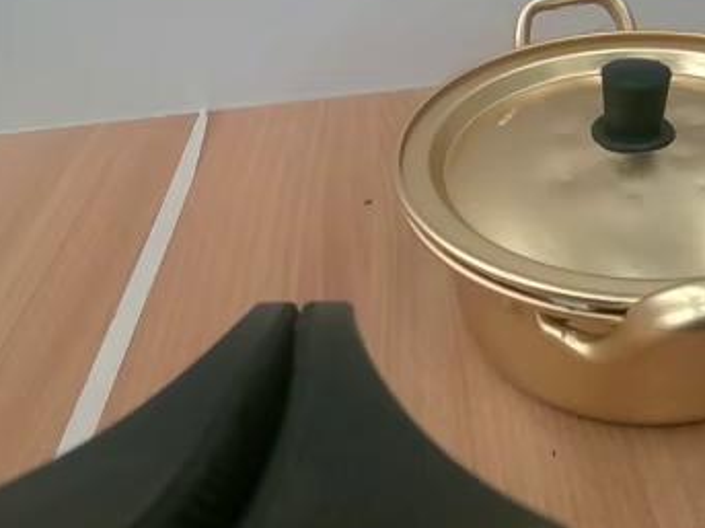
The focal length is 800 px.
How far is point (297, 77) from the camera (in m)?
0.500
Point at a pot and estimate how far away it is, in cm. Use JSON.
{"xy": [656, 208], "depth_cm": 24.9}
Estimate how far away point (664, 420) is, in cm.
26.3
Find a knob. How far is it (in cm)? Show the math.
Location: (634, 126)
Edges: (633, 58), (633, 151)
Span in the image = 151 - 58 = 93 px
Actual span ≈ 3.2 cm
Distance from the camera = focal length · actual span / span in the image = 800 · 3.2 / 93 = 27.5 cm
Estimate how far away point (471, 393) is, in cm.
29.2
